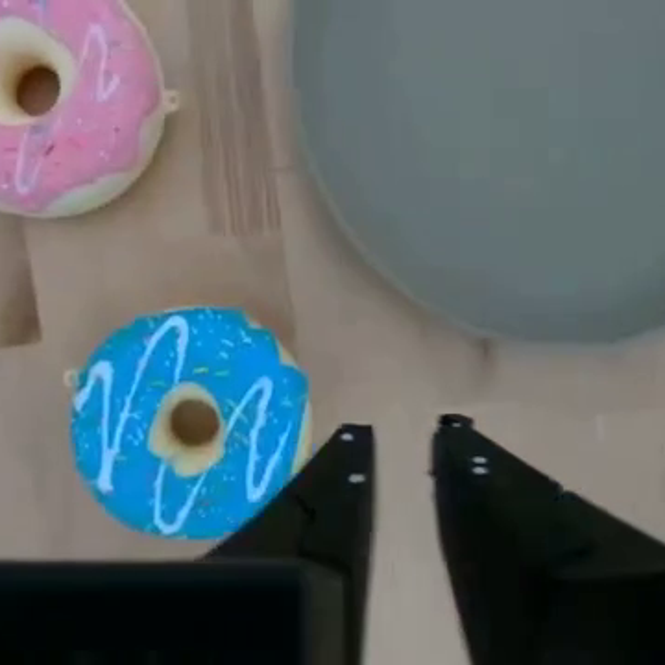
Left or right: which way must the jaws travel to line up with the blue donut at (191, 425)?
Left

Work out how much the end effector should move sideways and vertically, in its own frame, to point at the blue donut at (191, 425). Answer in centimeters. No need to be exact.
Left: 6 centimeters, then down: 4 centimeters

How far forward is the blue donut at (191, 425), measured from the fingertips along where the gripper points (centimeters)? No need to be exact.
8 centimeters

